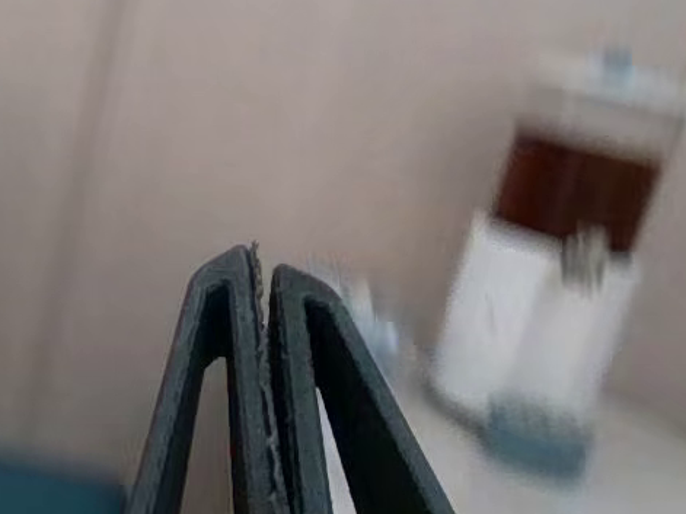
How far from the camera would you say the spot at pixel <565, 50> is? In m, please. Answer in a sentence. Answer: From the viewpoint of this photo, the spot at pixel <565, 50> is 1.449 m away.
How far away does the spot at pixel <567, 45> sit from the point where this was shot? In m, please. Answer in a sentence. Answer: The depth of the spot at pixel <567, 45> is 1.448 m.
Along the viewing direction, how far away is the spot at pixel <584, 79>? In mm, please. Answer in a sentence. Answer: From where the picture was taken, the spot at pixel <584, 79> is about 1212 mm away.
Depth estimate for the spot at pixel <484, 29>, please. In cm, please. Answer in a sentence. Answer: In camera coordinates, the spot at pixel <484, 29> has a depth of 142.2 cm.
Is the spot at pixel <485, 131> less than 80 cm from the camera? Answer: No
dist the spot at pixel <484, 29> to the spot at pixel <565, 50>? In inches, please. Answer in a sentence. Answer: The actual distance between the spot at pixel <484, 29> and the spot at pixel <565, 50> is close to 4.8 in.
